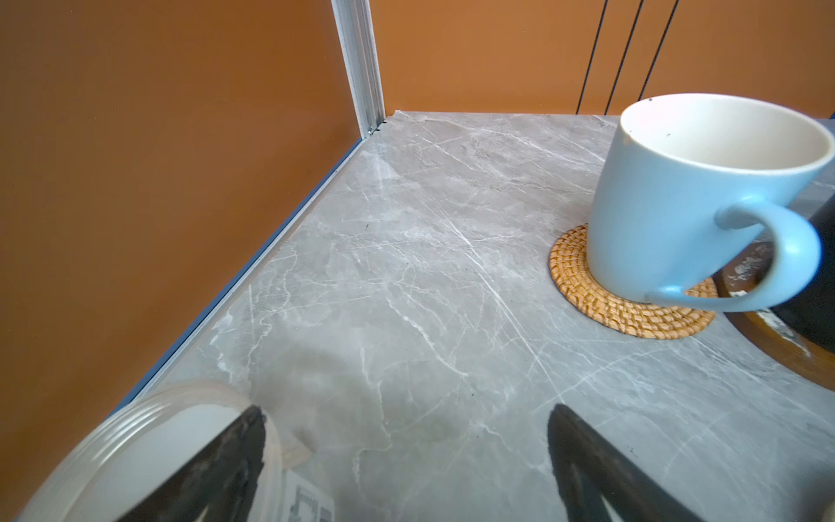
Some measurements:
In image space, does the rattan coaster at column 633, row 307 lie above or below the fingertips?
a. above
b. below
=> a
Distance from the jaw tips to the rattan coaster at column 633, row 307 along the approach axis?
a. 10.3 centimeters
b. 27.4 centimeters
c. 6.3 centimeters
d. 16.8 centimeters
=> a
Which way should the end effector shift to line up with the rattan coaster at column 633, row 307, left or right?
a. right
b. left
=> a
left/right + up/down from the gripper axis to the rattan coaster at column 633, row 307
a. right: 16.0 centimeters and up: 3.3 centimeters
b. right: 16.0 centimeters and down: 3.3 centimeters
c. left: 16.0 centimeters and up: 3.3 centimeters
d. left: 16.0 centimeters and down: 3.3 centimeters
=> b
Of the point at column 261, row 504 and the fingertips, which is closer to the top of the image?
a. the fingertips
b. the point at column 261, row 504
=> a
